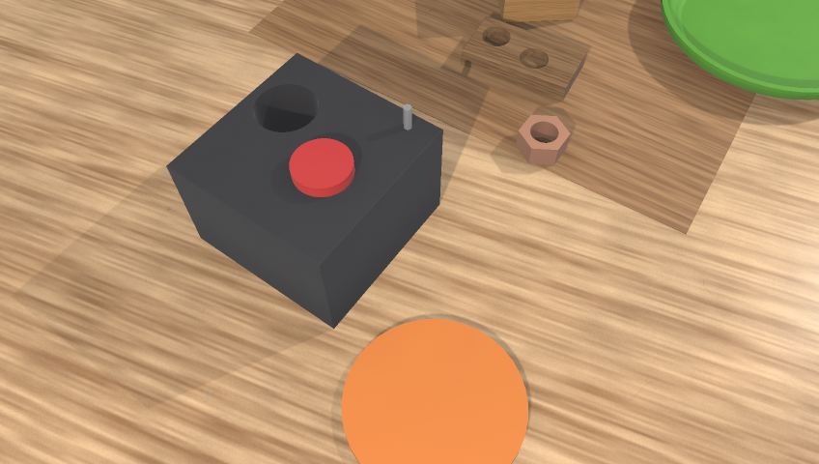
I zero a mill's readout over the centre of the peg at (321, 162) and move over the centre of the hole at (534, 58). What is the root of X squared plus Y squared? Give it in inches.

6.8

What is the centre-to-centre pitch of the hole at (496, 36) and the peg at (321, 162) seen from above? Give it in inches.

6.9

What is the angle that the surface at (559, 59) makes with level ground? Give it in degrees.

0

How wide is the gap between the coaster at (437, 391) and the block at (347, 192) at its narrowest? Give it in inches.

0.8

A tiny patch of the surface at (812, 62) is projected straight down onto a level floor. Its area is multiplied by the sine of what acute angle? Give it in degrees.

90

